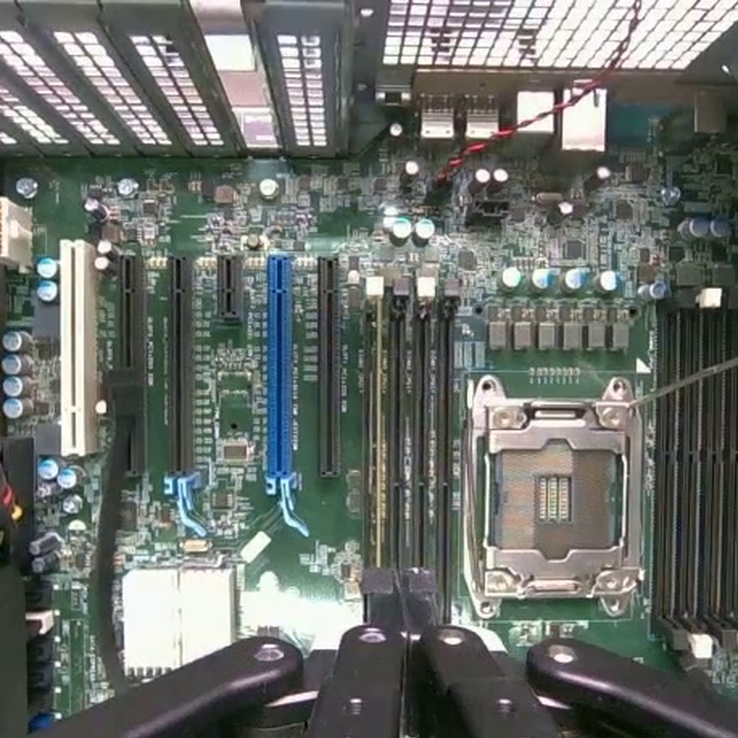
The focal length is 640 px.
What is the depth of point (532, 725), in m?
0.08
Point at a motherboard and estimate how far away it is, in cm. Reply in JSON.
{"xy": [384, 358], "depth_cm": 26.7}
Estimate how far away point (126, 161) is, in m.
0.27
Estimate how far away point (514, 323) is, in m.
0.27
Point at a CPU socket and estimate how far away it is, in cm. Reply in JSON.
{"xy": [551, 468], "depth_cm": 26.9}
